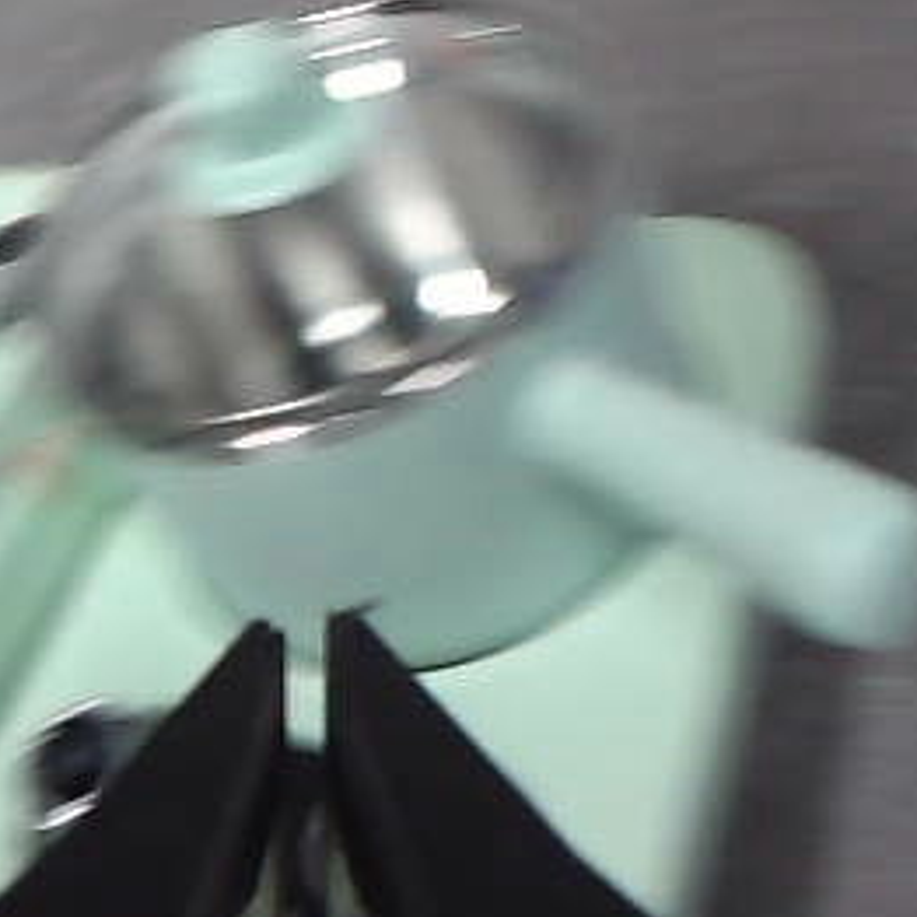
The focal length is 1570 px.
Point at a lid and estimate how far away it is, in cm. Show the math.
Location: (344, 194)
Opposite edges: (36, 308), (600, 120)
Size in pixels = √((600 − 36)² + (308 − 120)²) = 595 px
Physical size ≈ 14.9 cm
Depth = focal length × physical size ÷ size in pixels = 1570 × 14.9 ÷ 595 = 39.3 cm
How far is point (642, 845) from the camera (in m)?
0.324
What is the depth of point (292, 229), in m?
0.370
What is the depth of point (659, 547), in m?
0.376
